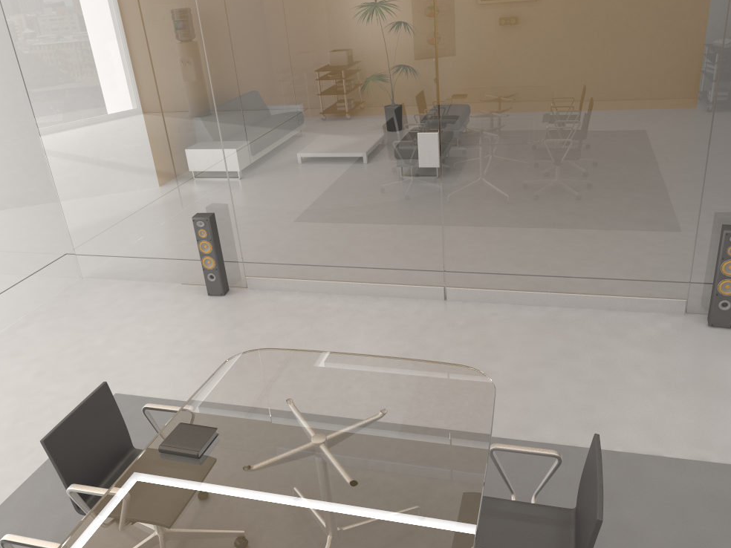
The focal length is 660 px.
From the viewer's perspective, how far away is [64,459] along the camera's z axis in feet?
8.97

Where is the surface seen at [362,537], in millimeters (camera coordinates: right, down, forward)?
(-11, 868, 2162)

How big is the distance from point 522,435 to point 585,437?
0.33 meters

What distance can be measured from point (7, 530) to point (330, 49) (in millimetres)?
3475

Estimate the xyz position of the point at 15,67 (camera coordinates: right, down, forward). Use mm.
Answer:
(-2822, -1661, 5319)

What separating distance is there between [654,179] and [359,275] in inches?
88.7

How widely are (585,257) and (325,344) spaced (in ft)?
6.41

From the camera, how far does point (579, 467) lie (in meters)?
3.37

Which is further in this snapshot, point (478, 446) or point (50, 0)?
point (50, 0)

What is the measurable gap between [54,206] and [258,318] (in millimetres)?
2217

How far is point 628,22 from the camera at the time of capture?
398cm

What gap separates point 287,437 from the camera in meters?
2.66

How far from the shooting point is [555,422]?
12.2 feet

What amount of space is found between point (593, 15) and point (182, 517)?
3.60 m

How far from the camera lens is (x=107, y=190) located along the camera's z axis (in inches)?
222

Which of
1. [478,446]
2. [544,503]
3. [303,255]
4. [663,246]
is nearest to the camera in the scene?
[478,446]

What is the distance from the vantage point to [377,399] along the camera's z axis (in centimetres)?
284

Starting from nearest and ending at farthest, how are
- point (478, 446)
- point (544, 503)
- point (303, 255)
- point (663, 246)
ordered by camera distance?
1. point (478, 446)
2. point (544, 503)
3. point (663, 246)
4. point (303, 255)

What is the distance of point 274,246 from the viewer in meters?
5.39

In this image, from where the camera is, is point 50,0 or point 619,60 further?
point 50,0

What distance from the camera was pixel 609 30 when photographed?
402cm

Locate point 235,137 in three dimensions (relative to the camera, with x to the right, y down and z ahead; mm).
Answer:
(-1000, -1046, 5059)

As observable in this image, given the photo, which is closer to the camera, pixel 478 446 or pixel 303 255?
pixel 478 446
